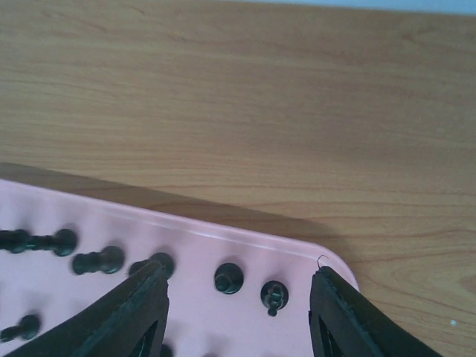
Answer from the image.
**Question:** Seen from my wrist camera, is the pink tray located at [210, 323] above or below my line, and how far in mm?
**Answer:** 92 mm down

**Question:** Operator check: the pink tray left or right of TCP?
**Answer:** left

**Question:** Tell me whether the jaws would still fall short of the pink tray once pushed 100 mm along their axis. Write 1 for yes and 0 for no.
**Answer:** 0

